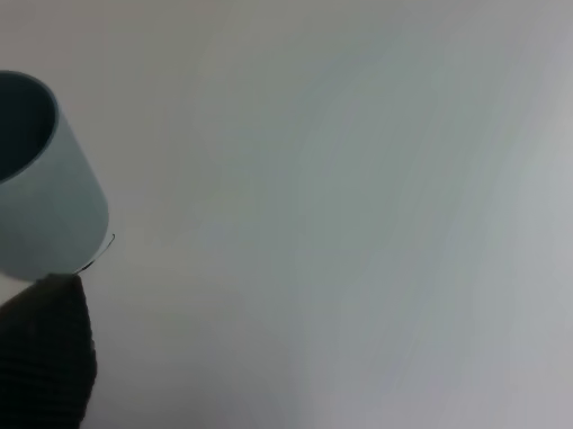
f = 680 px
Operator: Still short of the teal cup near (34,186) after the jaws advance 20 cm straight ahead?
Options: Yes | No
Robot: No
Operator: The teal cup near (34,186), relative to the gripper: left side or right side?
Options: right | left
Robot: left
